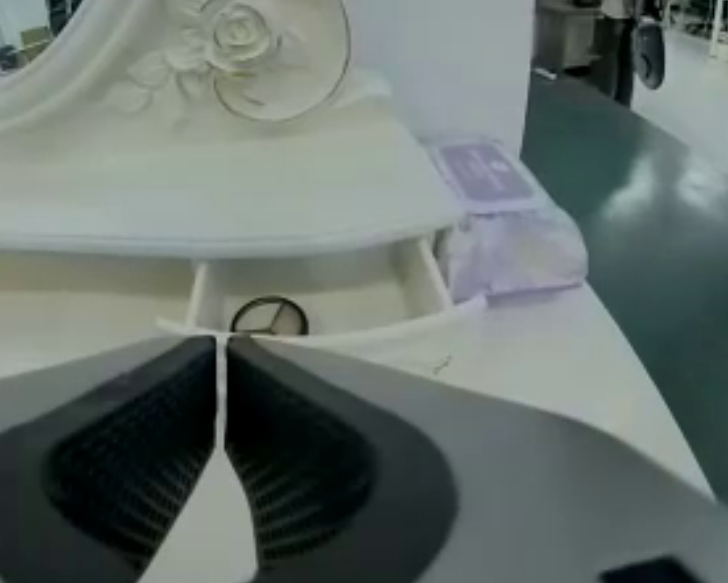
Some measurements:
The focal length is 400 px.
From where the picture was taken, pixel (586, 101) is about 100.5 inches away.
The straight-line distance between pixel (333, 61) and pixel (204, 130) is 4.8 inches.
From the look of it, pixel (178, 320) is 11.6 inches from the camera.
The estimated depth of pixel (333, 61) from the camera is 10.6 inches.
The z-distance from the camera to pixel (549, 251) is 11.1 inches.
The range from the camera to pixel (204, 130) is 11.5 inches.
From where the picture was taken, pixel (468, 294) is about 11.2 inches away.
The range from the camera to pixel (420, 275) is 10.1 inches.
